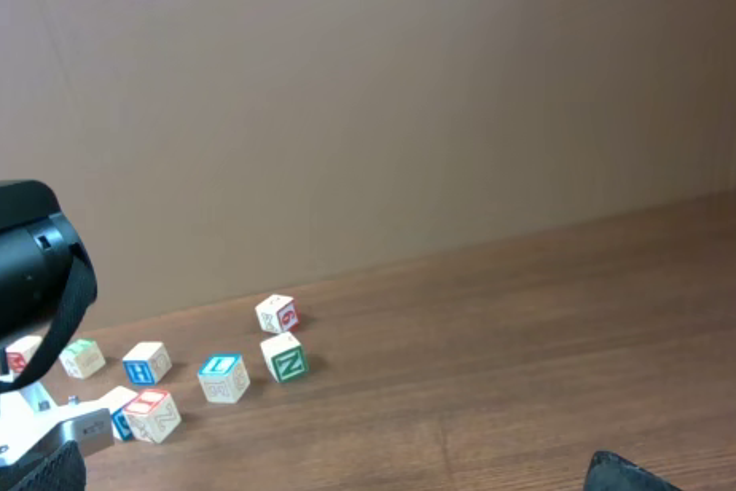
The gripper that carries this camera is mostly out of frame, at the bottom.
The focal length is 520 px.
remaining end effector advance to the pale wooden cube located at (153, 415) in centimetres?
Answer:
25.9
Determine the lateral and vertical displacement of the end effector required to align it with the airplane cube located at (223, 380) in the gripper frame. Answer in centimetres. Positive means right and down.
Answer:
[-9.5, 18.2]
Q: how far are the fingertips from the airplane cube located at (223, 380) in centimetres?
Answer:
35.6
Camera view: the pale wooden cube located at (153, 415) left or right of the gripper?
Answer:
left
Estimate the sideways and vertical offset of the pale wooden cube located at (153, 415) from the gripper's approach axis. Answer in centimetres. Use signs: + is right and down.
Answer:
[-14.6, 19.4]
